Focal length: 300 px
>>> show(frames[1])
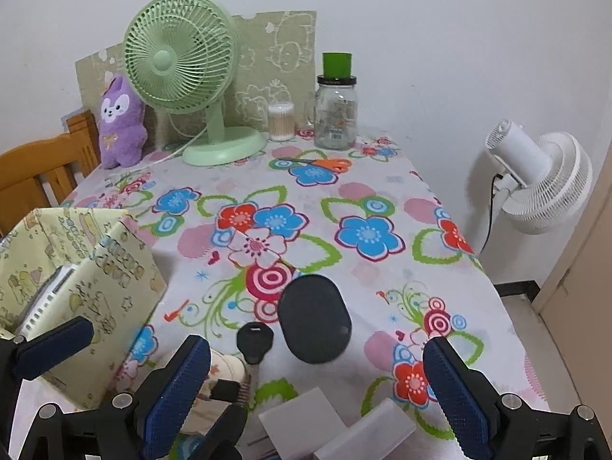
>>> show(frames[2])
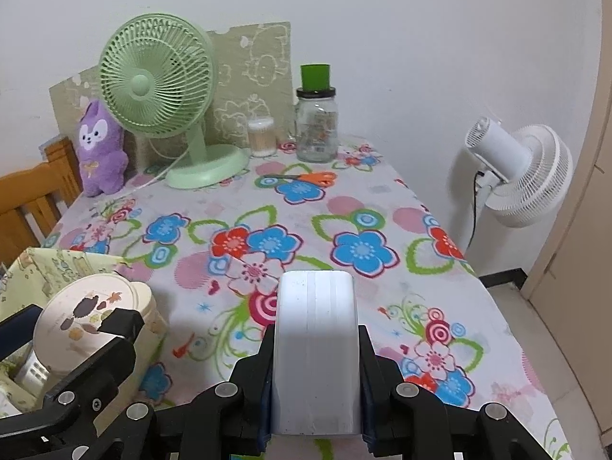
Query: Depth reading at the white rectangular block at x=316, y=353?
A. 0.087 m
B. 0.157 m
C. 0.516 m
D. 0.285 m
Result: A. 0.087 m
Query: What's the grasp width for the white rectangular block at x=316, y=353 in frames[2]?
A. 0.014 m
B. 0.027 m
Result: B. 0.027 m
